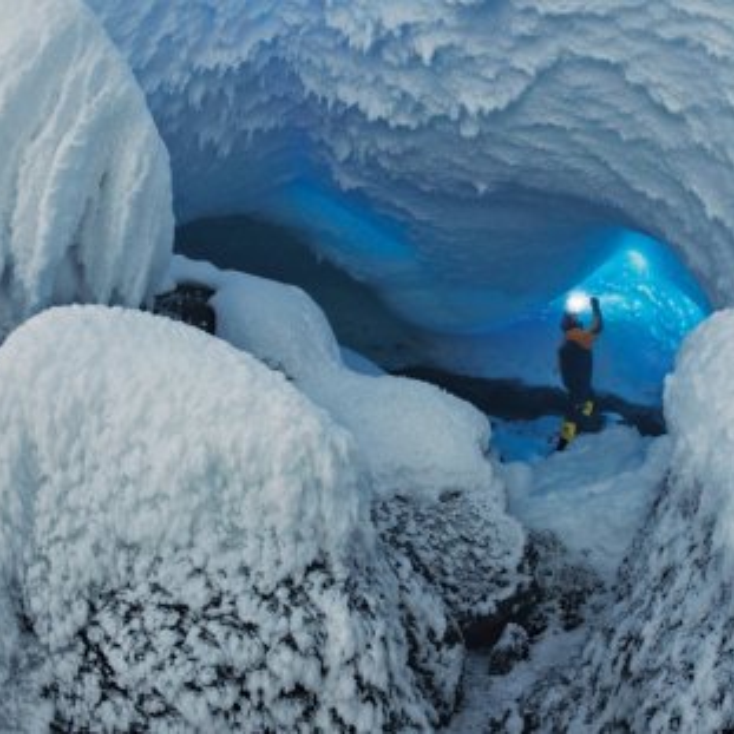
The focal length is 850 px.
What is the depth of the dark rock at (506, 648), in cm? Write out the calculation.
Edges: (521, 625), (491, 674)
Actual size ≈ 21.9 cm
Apparent size = √((521 - 491)² + (674 - 625)²) = 57 px
Distance = focal length × actual size / apparent size = 850 × 21.9 / 57 = 326.6 cm
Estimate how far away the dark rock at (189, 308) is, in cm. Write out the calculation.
Edges: (154, 300), (217, 324)
Actual size ≈ 33.8 cm
Apparent size = √((217 - 154)² + (324 - 300)²) = 67 px
Distance = focal length × actual size / apparent size = 850 × 33.8 / 67 = 428.8 cm
